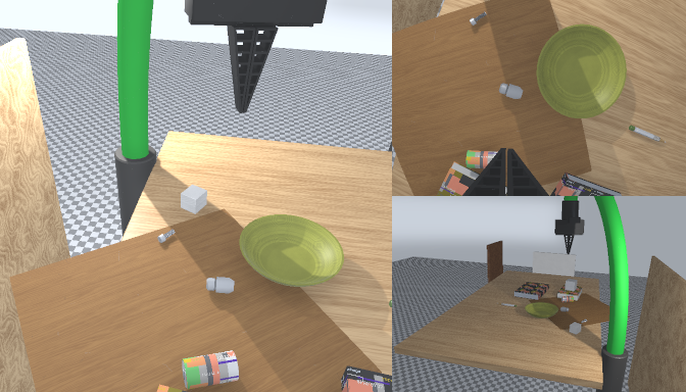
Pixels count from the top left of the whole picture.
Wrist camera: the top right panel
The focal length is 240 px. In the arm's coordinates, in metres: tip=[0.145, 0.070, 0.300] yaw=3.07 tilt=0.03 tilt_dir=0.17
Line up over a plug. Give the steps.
Plug: at (510, 91)
Going straight down, the gripper lands at: (513, 93)
Gap right in the picture ≈ -0.003 m
Gap up in the picture ≈ 0.004 m
Picture right, in the arm's axes = (cos(yaw), sin(yaw)) = (cos(3.07), sin(3.07)) = (-0.997, 0.072)
Picture up, in the arm's axes = (-sin(yaw), cos(yaw)) = (-0.072, -0.997)
Move = gap right × picture right + gap up × picture up = -0.003 × (-0.997, 0.072) + 0.004 × (-0.072, -0.997) = (0.003, -0.004) m
Target = tip + move = (0.145, 0.070) + (0.003, -0.004) = (0.148, 0.066) m
Length of the move = √(0.003² + (-0.004)²) = 0.005 m
Already lined up (within 0.02 m)? 0.005 < 0.02, so yes
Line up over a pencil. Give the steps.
Pencil: at (645, 134)
Going straight down, the gripper lands at: (513, 93)
Gap right in the picture ≈ 0.266 m
Gap up in the picture ≈ -0.085 m
Picture right, in the arm's axes = (cos(yaw), sin(yaw)) = (cos(3.07), sin(3.07)) = (-0.997, 0.072)
Picture up, in the arm's axes = (-sin(yaw), cos(yaw)) = (-0.072, -0.997)
Move = gap right × picture right + gap up × picture up = 0.266 × (-0.997, 0.072) + (-0.085) × (-0.072, -0.997) = (-0.259, 0.104) m
Target = tip + move = (0.145, 0.070) + (-0.259, 0.104) = (-0.114, 0.174) m
Length of the move = √((-0.259)² + 0.104²) = 0.279 m
Already lined up (within 0.02 m)? 0.279 ≥ 0.02, so no
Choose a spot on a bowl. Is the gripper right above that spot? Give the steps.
Bowl: at (581, 71)
Going straight down, the gripper lands at: (513, 93)
Gap right in the picture ≈ 0.121 m
Gap up in the picture ≈ 0.039 m
Picture right, in the arm's axes = (cos(yaw), sin(yaw)) = (cos(3.07), sin(3.07)) = (-0.997, 0.072)
Picture up, in the arm's axes = (-sin(yaw), cos(yaw)) = (-0.072, -0.997)
Move = gap right × picture right + gap up × picture up = 0.121 × (-0.997, 0.072) + 0.039 × (-0.072, -0.997) = (-0.123, -0.030) m
Target = tip + move = (0.145, 0.070) + (-0.123, -0.030) = (0.022, 0.040) m
Length of the move = √((-0.123)² + (-0.030)²) = 0.127 m
Lined up (within 0.02 m)? 0.127 ≥ 0.02, so no
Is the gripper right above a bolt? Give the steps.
Bolt: at (477, 18)
Going straight down, the gripper lands at: (513, 93)
Gap right in the picture ≈ -0.064 m
Gap up in the picture ≈ 0.127 m
Picture right, in the arm's axes = (cos(yaw), sin(yaw)) = (cos(3.07), sin(3.07)) = (-0.997, 0.072)
Picture up, in the arm's axes = (-sin(yaw), cos(yaw)) = (-0.072, -0.997)
Move = gap right × picture right + gap up × picture up = -0.064 × (-0.997, 0.072) + 0.127 × (-0.072, -0.997) = (0.055, -0.131) m
Target = tip + move = (0.145, 0.070) + (0.055, -0.131) = (0.200, -0.061) m
Length of the move = √(0.055² + (-0.131)²) = 0.142 m
Lined up (within 0.02 m)? 0.142 ≥ 0.02, so no
